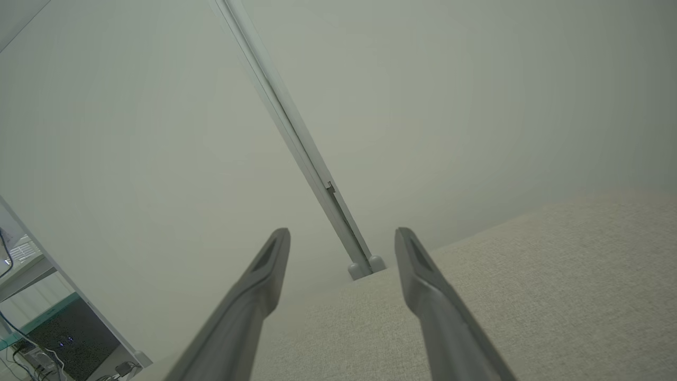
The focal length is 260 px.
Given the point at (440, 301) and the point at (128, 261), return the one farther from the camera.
The point at (128, 261).
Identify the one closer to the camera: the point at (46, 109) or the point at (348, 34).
The point at (348, 34).
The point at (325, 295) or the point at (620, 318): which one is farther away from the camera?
The point at (325, 295).
